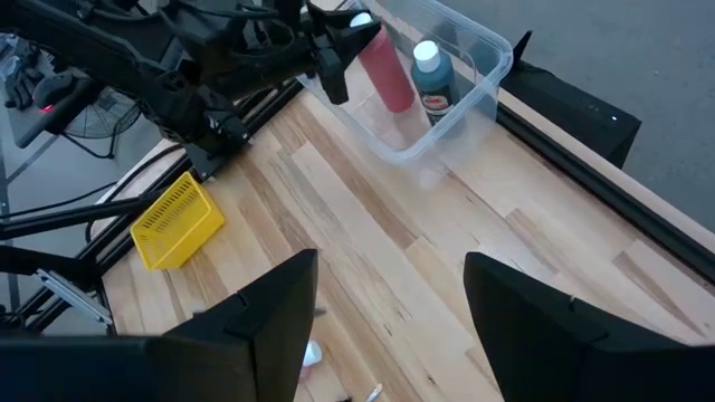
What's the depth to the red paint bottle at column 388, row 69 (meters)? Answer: 0.484 m
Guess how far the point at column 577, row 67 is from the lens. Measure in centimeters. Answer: 141.7 cm
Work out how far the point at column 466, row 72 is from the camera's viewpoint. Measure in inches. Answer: 19.0 in
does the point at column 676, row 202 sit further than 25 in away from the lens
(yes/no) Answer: Yes
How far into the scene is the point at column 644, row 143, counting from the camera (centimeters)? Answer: 124.0 cm
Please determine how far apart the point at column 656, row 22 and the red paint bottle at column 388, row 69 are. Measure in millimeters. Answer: 1493 mm
